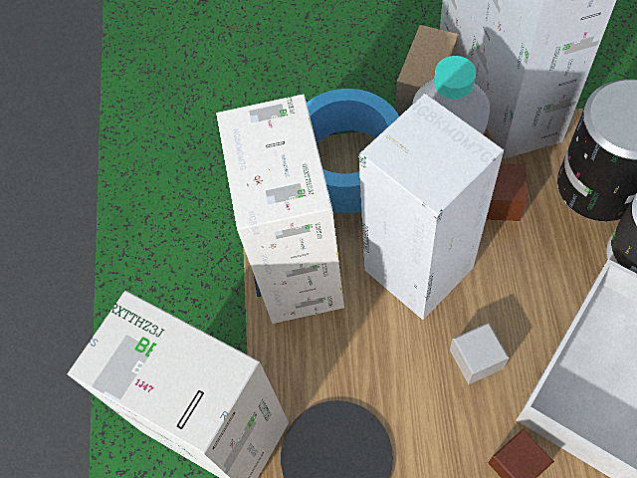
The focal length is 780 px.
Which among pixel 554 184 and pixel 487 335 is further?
pixel 554 184

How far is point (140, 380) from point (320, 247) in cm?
15.5

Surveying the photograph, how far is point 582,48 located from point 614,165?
0.303ft

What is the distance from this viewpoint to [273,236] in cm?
51.5

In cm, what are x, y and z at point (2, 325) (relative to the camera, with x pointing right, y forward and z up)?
(-62.4, 153.5, -17.0)

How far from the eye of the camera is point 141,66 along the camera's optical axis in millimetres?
788

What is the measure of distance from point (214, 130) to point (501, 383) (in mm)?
353

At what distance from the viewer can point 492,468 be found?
0.592m

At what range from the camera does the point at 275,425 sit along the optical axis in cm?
57.9

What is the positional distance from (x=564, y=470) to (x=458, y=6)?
1.337ft

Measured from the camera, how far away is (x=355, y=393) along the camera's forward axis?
2.051ft

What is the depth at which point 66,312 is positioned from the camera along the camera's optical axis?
1.537 meters

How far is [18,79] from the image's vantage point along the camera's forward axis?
71.01 inches

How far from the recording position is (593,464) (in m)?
0.581

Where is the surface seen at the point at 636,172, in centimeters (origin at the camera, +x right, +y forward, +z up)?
(24.4, 59.6, 5.1)

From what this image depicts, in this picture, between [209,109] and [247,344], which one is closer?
[247,344]

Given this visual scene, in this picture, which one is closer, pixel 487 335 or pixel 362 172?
pixel 362 172

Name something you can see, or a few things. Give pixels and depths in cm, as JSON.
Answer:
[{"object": "cube", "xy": [521, 458], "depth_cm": 56.4}, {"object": "box", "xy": [425, 202], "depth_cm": 48.3}]
